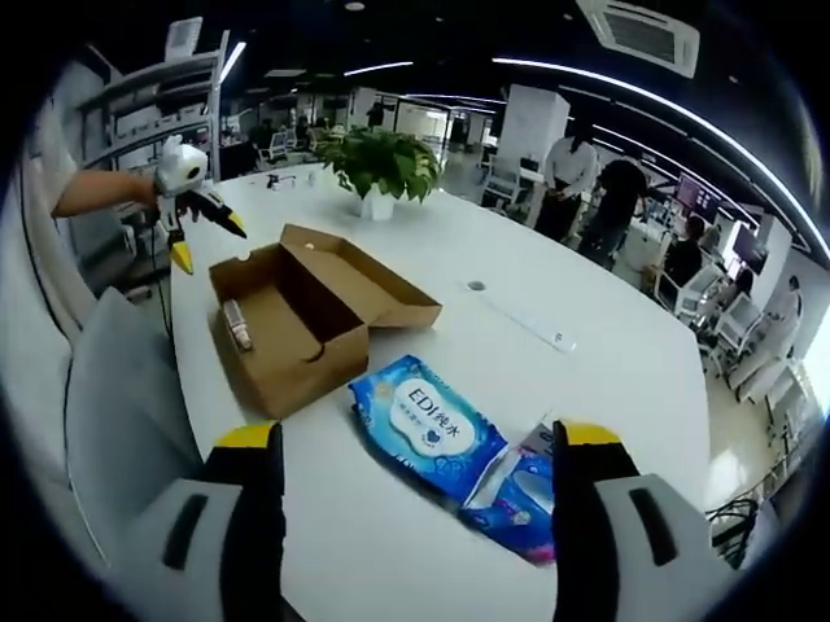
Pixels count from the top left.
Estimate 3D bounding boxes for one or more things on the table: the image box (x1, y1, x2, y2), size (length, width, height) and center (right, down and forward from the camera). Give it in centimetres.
blue wet wipes pack: [349, 355, 507, 504]; [17.6, 10.7, 4.5]; [1.2, 13.9, 29.7] cm

